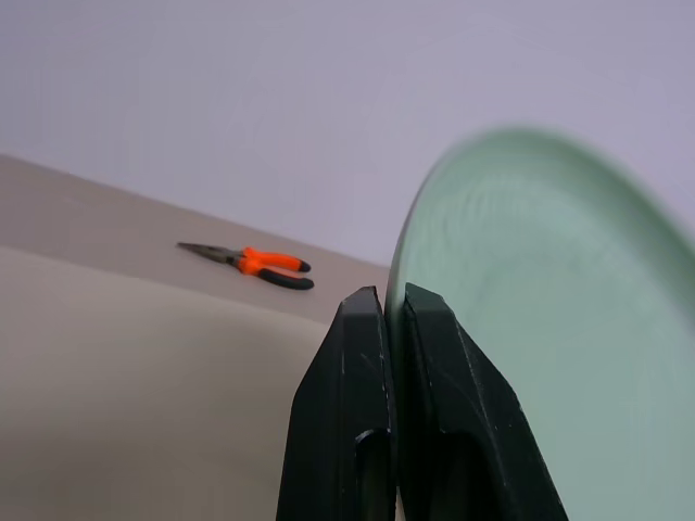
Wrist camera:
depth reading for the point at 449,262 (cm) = 13.1
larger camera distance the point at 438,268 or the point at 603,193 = point at 603,193
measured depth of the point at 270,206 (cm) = 60.6
